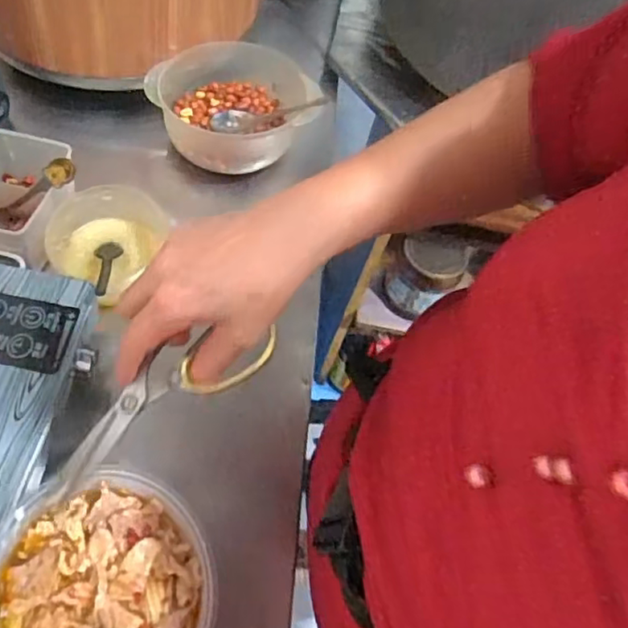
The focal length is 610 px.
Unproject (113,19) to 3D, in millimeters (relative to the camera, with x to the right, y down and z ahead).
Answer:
(-222, -328, 611)

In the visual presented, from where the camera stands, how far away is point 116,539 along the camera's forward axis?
0.412 m

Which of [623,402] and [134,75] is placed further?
[134,75]

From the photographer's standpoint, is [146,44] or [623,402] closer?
[623,402]

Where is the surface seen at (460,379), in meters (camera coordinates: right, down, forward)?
(0.066, 0.027, 0.312)

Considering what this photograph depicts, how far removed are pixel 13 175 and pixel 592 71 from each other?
20.41 inches

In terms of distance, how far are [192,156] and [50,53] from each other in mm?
211

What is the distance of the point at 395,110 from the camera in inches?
28.34

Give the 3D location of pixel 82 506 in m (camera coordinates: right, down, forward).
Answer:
(-0.158, 0.127, 0.414)

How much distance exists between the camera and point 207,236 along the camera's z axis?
0.339 metres

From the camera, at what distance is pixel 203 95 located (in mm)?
688

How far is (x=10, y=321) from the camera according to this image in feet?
1.516

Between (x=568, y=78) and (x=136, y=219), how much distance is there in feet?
1.350

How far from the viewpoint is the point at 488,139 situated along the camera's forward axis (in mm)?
369

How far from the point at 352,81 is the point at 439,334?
0.522 m

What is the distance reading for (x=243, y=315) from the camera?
0.338 m

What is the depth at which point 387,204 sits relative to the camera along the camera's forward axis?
0.354 m

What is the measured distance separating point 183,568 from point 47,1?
550 millimetres

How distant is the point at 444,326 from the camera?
0.339 m

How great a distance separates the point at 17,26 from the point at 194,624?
1.974 feet
